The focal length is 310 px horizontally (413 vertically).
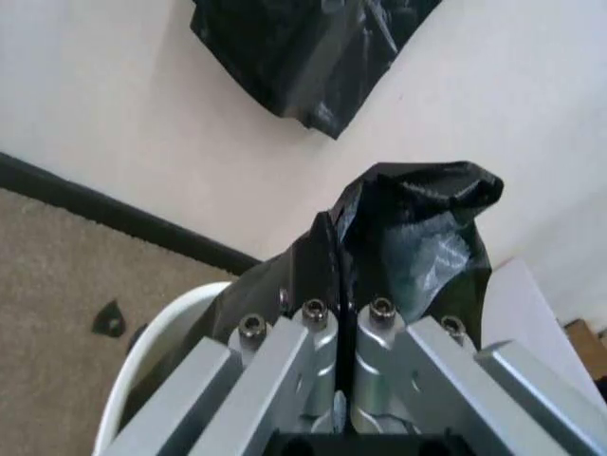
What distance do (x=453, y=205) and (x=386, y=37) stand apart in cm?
35.1

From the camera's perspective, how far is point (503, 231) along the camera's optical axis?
2.768 ft

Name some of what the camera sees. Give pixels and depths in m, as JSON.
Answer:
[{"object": "bag", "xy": [417, 237], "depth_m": 0.110}]

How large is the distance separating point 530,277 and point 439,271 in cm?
100.2

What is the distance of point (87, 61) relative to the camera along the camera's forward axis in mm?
383

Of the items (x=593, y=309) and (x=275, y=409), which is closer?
(x=275, y=409)

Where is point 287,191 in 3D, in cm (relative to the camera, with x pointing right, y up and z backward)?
(-2.9, 5.9, -59.3)

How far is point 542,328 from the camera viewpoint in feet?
2.776

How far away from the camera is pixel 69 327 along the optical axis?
0.442 metres

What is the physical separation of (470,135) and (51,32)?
674 millimetres

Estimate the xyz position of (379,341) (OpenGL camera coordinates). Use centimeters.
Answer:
(2.1, -2.3, -8.4)

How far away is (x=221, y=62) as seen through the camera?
337 mm

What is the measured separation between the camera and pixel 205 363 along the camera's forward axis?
0.073m

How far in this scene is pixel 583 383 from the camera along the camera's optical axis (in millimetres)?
764

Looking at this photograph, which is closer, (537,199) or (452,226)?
(452,226)

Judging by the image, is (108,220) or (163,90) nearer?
(163,90)

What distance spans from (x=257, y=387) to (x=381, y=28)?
1.317 ft

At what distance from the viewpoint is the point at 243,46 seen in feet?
1.084
